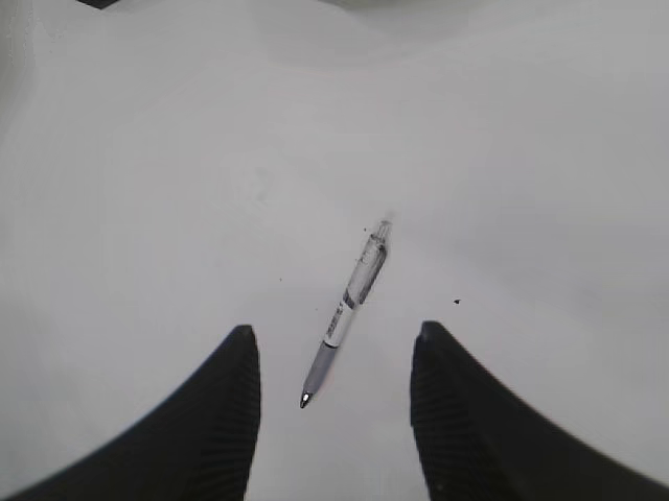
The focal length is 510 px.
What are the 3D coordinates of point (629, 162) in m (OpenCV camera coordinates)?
(0.168, -0.039, 0.296)

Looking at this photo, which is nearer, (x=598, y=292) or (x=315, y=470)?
(x=598, y=292)

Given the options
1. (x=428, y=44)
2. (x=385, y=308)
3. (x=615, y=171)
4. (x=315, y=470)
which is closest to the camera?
(x=615, y=171)

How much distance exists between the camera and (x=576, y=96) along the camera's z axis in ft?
0.986

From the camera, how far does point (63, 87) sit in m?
0.410

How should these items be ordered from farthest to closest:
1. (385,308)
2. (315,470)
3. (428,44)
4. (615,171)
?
(315,470) > (385,308) > (428,44) > (615,171)

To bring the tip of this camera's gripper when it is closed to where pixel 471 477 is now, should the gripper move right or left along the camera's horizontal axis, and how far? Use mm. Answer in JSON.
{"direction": "right", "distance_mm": 21}

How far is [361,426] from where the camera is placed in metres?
0.369

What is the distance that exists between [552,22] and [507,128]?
0.064 meters

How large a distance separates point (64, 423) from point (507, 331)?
0.387 m

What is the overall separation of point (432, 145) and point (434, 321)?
11.7 centimetres

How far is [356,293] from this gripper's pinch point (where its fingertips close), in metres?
0.227

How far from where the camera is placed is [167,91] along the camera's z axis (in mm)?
382

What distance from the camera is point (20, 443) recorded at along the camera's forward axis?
0.478 m

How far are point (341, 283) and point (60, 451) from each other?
1.038 ft

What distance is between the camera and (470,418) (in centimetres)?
7.9

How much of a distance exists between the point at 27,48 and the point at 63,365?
266 mm

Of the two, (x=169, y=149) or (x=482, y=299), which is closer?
(x=482, y=299)

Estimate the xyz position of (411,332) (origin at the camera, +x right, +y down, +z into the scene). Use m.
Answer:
(0.051, 0.069, 0.349)

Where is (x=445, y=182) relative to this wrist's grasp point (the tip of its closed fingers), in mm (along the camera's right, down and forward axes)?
(71, -57, 208)

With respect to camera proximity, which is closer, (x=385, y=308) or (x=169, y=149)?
(x=385, y=308)

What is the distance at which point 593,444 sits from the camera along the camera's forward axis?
1.058ft

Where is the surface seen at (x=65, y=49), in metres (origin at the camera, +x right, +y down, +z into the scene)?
(-0.212, -0.142, 0.405)

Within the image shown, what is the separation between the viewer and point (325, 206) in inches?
13.99

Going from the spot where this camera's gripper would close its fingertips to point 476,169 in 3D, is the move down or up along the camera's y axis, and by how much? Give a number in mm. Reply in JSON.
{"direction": "up", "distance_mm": 64}

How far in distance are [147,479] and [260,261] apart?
0.315 metres

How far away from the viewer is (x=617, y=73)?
0.960 feet
